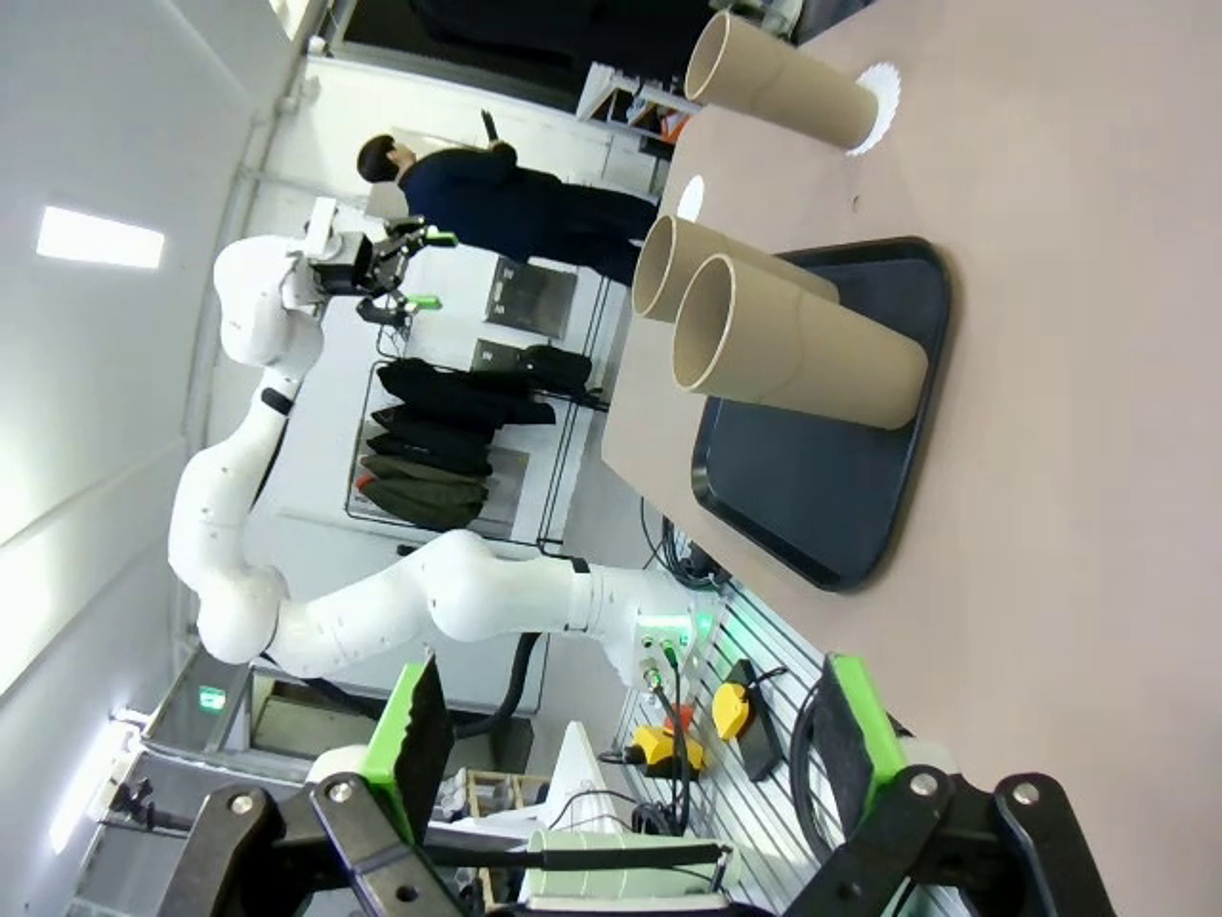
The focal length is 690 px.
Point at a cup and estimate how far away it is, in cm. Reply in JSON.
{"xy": [760, 339], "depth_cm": 38.1}
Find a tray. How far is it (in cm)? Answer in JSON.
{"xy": [808, 486], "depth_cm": 55.2}
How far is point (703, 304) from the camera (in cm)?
44.2
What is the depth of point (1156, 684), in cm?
23.4
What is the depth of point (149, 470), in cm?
333.9
